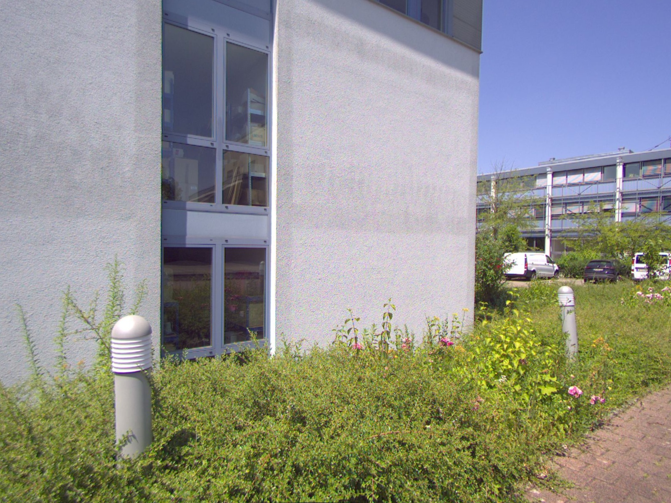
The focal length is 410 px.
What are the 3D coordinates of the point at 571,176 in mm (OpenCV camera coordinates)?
(26492, -8114, 47749)

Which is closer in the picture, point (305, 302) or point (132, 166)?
point (132, 166)

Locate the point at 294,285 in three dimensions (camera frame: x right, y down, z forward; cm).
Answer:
(-74, 58, 725)

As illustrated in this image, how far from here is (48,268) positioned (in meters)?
5.03

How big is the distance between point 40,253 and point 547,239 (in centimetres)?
4633

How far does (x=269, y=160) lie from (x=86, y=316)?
361 centimetres

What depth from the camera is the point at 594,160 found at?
4013cm

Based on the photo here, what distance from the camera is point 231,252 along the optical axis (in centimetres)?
851

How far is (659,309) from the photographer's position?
7.78 metres

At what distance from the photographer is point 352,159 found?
26.5 feet

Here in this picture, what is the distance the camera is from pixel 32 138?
4.88 m

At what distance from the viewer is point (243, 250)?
8071mm

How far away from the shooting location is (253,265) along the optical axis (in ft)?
25.2

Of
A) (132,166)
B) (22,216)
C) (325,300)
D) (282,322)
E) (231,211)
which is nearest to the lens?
(22,216)

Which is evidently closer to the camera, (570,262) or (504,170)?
(570,262)

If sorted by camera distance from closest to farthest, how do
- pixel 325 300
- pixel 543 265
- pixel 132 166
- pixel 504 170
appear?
pixel 132 166 < pixel 325 300 < pixel 543 265 < pixel 504 170

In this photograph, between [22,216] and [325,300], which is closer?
[22,216]

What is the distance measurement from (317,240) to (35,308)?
4.38 metres

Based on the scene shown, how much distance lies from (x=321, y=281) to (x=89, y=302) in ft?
12.5

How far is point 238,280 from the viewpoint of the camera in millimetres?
7206

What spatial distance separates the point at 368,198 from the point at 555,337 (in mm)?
4099

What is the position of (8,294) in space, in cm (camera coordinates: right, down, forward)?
(-393, 50, 478)

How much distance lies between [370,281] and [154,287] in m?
4.22
